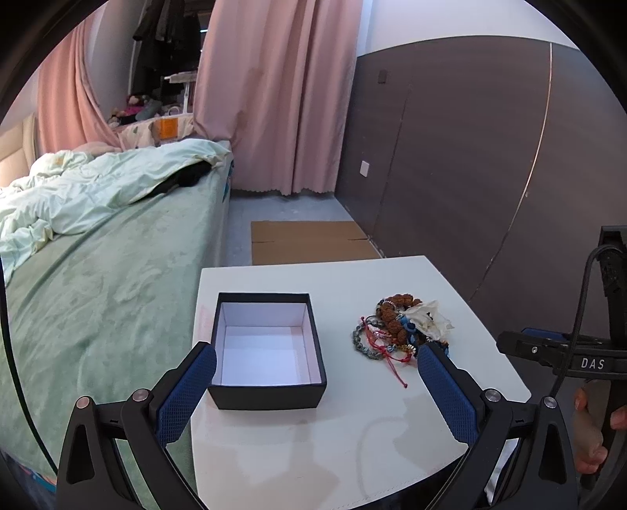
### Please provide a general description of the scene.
The photo shows a bedroom in which a gripper with two jaws is positioned over a white table holding an open box and a pile of beaded items. A bed with rumpled bedding stands to the left, and curtains hang in the background. A dark panelled wall runs along the right side, and part of a person's hand is visible at the right edge.

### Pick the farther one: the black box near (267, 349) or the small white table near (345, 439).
black box

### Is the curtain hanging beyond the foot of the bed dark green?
No, the curtain is pink rather than dark green.

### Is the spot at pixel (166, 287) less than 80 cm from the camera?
yes

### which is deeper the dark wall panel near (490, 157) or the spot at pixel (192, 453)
dark wall panel near (490, 157)

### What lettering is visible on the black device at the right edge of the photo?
The letters "DAS"

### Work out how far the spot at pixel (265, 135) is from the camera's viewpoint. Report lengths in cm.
137.3

